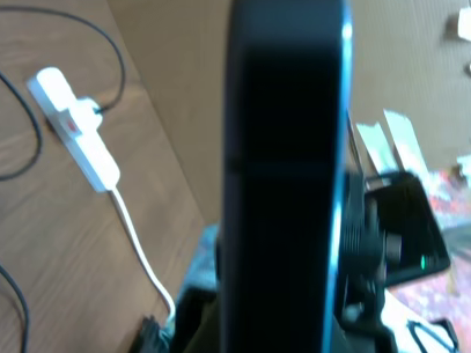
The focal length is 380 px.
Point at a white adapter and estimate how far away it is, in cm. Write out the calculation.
Pixel: (72, 115)
Opposite edges: (44, 69), (118, 180)
Size in pixels = √((118 − 44)² + (180 − 69)²) = 133 px
Actual size ≈ 20.7 cm
Depth = focal length × actual size / size in pixels = 380 × 20.7 / 133 = 59.1 cm
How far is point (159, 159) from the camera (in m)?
0.885
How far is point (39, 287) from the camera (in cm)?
47.2
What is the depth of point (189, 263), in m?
0.888
